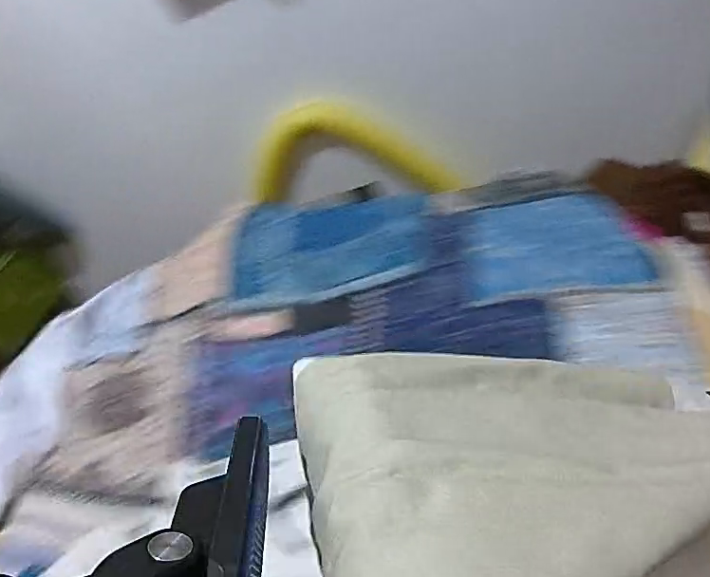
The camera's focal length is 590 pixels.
Question: What's the depth to the point at (220, 248)? In m, please.
Answer: 0.73 m

Question: What's the depth to the point at (259, 406)? In m, please.
Answer: 0.60 m

Question: What's the depth to the point at (620, 176)? In m, please.
Answer: 1.43 m

Question: What's the depth to the point at (607, 89)? In m, please.
Answer: 1.26 m

Question: What's the depth to the point at (373, 23)? In m, please.
Answer: 1.24 m

Question: What's the depth to the point at (240, 141)? In m, please.
Answer: 1.47 m

Question: distance camera the point at (248, 198)
In m, please.
Answer: 1.57 m

